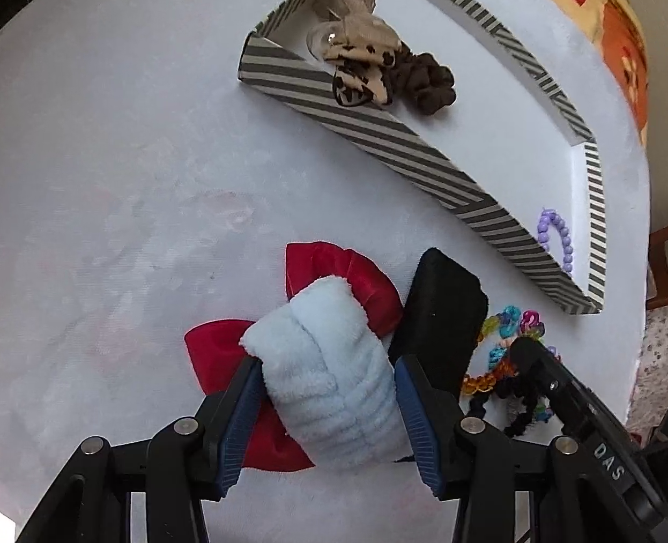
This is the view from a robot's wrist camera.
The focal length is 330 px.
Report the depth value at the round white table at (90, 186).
0.115 m
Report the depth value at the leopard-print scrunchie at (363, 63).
0.124 m
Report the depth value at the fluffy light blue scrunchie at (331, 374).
0.112 m
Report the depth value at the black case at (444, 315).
0.156 m
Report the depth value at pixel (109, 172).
0.120 m
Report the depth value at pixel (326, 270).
0.145 m
